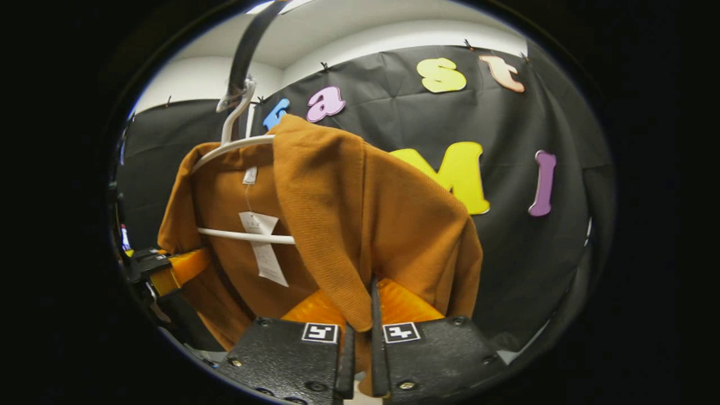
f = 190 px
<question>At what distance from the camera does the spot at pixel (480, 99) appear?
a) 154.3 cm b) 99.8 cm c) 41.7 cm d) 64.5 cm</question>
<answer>c) 41.7 cm</answer>
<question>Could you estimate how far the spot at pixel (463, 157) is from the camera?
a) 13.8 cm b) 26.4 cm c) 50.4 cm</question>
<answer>c) 50.4 cm</answer>
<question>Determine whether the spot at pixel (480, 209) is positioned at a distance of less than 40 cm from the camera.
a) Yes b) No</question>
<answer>b) No</answer>
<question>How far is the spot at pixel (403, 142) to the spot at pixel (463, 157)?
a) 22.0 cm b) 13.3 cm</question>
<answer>a) 22.0 cm</answer>
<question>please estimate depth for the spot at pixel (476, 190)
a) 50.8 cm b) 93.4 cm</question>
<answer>a) 50.8 cm</answer>
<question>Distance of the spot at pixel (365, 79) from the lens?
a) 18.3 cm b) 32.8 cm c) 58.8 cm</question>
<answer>c) 58.8 cm</answer>
